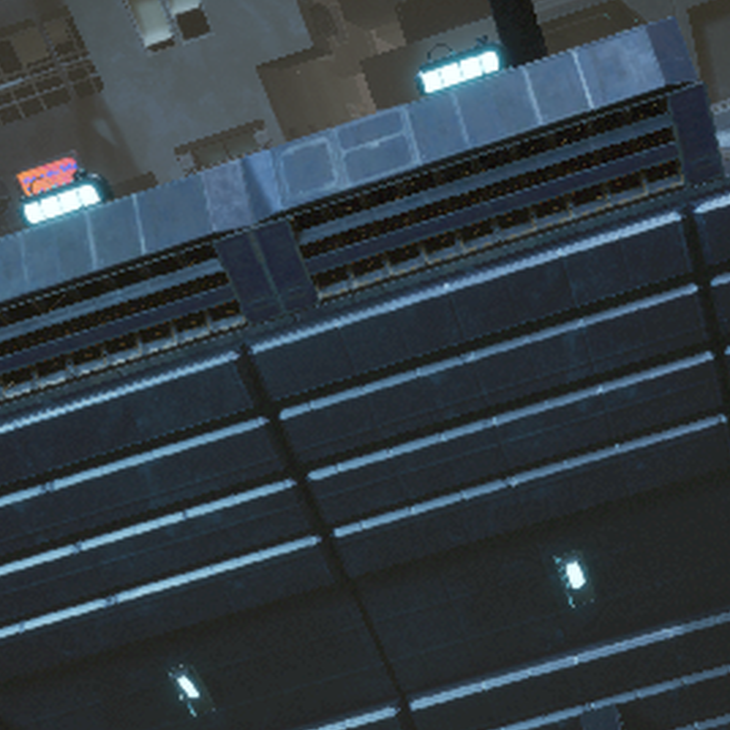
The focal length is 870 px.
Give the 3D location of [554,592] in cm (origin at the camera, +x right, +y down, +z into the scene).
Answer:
(286, 344, 1252)

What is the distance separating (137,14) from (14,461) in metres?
14.3

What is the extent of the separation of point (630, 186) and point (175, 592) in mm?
8516

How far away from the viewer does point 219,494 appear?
12751 millimetres

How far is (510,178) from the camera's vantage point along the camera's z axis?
1146 cm

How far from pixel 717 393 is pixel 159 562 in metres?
8.18

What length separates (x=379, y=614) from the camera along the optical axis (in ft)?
42.6

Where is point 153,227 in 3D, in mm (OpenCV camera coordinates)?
(-2575, -1685, 12341)

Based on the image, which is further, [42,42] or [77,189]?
[42,42]

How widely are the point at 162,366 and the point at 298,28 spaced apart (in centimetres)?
1313

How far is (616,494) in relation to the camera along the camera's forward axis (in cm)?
1174

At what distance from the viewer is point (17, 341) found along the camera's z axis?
13.0 meters

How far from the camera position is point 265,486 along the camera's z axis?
41.0 ft

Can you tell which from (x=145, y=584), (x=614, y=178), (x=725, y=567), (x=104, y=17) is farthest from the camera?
(x=104, y=17)

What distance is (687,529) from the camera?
1196cm

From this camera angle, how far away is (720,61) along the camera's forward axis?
20.4m

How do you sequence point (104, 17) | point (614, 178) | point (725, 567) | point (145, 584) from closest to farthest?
point (614, 178) < point (725, 567) < point (145, 584) < point (104, 17)

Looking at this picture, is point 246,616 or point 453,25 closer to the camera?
point 246,616

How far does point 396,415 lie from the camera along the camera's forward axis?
38.8ft

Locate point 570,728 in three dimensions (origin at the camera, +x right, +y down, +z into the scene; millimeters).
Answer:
(3251, 5788, 12931)

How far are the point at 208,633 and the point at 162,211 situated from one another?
240 inches

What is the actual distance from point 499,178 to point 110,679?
9466 millimetres

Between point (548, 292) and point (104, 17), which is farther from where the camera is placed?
point (104, 17)
